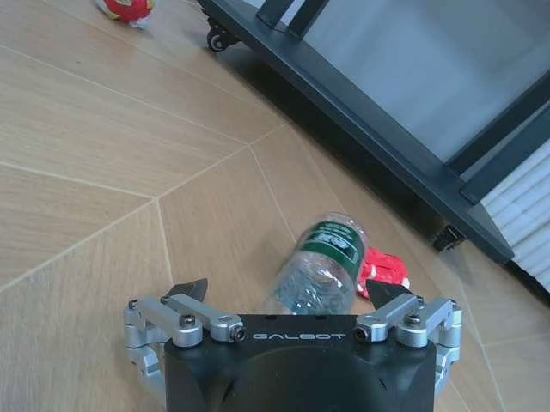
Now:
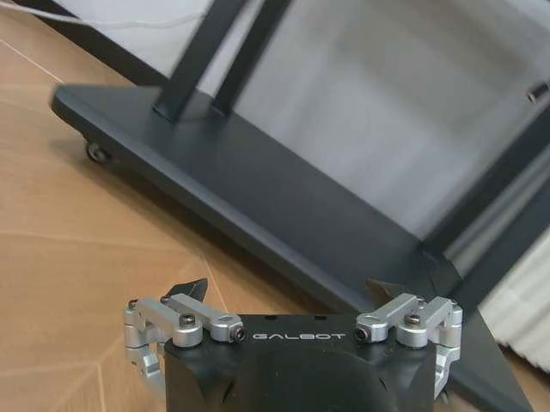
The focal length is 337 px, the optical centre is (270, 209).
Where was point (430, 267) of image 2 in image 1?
[453, 176]
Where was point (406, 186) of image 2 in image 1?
[441, 118]
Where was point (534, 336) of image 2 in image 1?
[528, 246]
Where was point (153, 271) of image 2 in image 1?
[263, 120]
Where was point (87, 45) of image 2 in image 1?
out of view
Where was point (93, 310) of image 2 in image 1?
[238, 123]
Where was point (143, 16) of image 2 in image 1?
out of view
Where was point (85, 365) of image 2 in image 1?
[243, 143]
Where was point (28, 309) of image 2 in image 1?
[208, 109]
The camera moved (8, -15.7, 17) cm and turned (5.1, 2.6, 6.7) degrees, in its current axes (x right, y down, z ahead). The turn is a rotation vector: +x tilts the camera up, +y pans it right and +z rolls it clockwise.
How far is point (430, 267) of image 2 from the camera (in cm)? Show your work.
In image 1: (453, 176)
Lens distortion: small
With the camera's turn undone = (453, 176) rotated by (-5.1, -2.6, -6.7) degrees = (429, 187)
Disparity in y = 187 − 267 = -80 px
Pixels from centre = 187 − 209 = -22 px
Depth = (focal length × move down − pixels from centre × move ahead) ÷ disparity = (337 × (-15.7) − (-22) × 17) ÷ (-80) = (-5290.9 − (-374)) ÷ (-80) = -4916.9 ÷ (-80) = 61.5 cm
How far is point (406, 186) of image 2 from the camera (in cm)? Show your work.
In image 1: (441, 118)
Lens distortion: small
With the camera's turn undone = (441, 118) rotated by (-5.1, -2.6, -6.7) degrees = (409, 133)
Disparity in y = 133 − 186 = -53 px
Pixels from centre = 133 − 209 = -76 px
Depth = (focal length × move down − pixels from centre × move ahead) ÷ disparity = (337 × (-15.7) − (-76) × 17) ÷ (-53) = (-5290.9 − (-1292)) ÷ (-53) = -3998.9 ÷ (-53) = 75.5 cm
